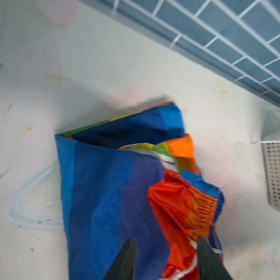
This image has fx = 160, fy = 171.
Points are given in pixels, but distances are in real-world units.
[request] Straight-line distance, pixel (205, 69) to pixel (191, 244)?
[reply] 337mm.
[request] Depth-wise, which is further back, pixel (170, 210) or pixel (201, 93)?
[reply] Pixel (201, 93).
[request] Which is the far one, pixel (198, 195) or pixel (185, 22)?
[reply] Pixel (185, 22).
[request] Is pixel (191, 244) nearer the camera than pixel (221, 73), or is it the reverse?
[reply] Pixel (191, 244).
[request] What's the as-the-crow-flies distance from pixel (198, 195) to pixel (185, 22)?
[reply] 285mm.
[request] what is distance of pixel (205, 69) to the camera
[reply] 355mm.
